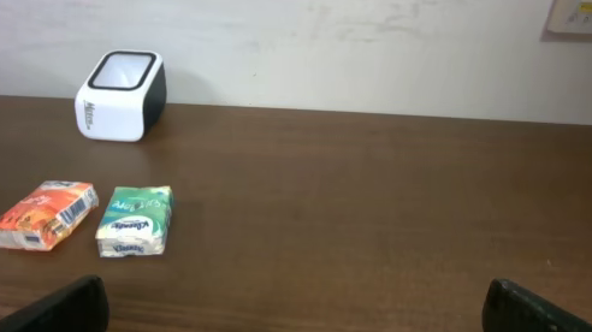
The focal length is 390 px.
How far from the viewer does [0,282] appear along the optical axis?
0.308 m

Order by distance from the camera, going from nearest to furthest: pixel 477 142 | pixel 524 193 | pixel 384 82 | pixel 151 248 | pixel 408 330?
pixel 408 330
pixel 151 248
pixel 524 193
pixel 477 142
pixel 384 82

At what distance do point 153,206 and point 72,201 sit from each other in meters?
0.076

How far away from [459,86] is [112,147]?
1.682ft

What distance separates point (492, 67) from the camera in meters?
0.588

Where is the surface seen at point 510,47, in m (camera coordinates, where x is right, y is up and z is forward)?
(0.318, 0.176, 0.571)

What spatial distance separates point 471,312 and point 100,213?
1.134ft

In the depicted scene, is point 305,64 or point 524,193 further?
point 305,64

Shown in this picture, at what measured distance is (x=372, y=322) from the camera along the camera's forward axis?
292mm

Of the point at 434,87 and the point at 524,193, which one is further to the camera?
the point at 434,87

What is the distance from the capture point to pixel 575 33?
1.815ft

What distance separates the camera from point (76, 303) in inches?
3.26

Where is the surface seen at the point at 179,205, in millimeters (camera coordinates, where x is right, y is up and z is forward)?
(-120, -40, 403)

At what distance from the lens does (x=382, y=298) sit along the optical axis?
1.020 ft

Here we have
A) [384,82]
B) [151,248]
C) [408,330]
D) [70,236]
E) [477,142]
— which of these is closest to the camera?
[408,330]

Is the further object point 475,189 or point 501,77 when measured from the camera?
point 501,77

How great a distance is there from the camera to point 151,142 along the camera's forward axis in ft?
1.694

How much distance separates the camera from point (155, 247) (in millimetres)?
331

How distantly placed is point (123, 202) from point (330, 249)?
0.632 ft

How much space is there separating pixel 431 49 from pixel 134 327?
1.716 ft

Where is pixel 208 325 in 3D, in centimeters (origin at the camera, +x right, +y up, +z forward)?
(-6.3, -11.5, 28.4)

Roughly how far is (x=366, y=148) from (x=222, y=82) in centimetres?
25.5

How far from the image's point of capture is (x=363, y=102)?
2.051 ft
